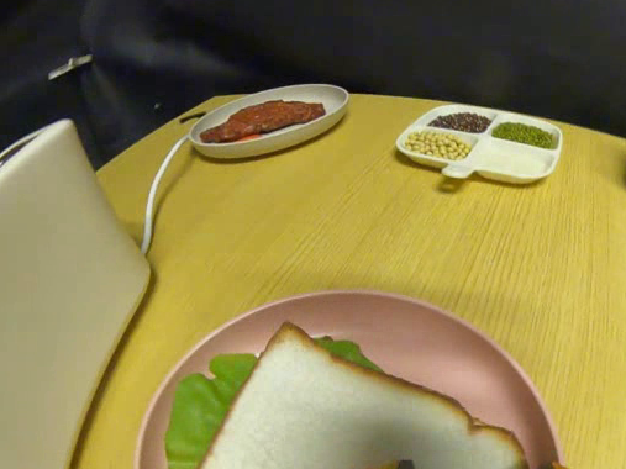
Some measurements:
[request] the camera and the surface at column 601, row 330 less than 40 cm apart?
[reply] Yep.
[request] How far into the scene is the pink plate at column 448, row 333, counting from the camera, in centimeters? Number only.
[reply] 19
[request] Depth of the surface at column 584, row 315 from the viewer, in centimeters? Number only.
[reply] 21
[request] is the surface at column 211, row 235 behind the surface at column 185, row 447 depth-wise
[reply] Yep.
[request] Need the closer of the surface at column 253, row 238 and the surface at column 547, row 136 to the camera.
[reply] surface at column 253, row 238
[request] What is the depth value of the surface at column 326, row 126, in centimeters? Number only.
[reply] 46
